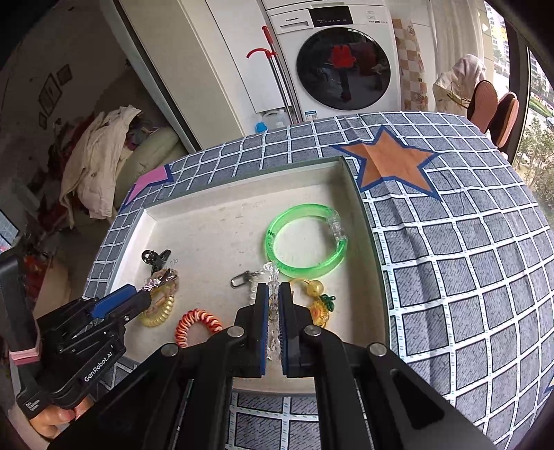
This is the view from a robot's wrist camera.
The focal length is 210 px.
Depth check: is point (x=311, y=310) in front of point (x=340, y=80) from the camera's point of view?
yep

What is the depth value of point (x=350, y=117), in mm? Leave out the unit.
308

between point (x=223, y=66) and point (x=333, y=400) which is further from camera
point (x=223, y=66)

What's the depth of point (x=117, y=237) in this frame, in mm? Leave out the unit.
337

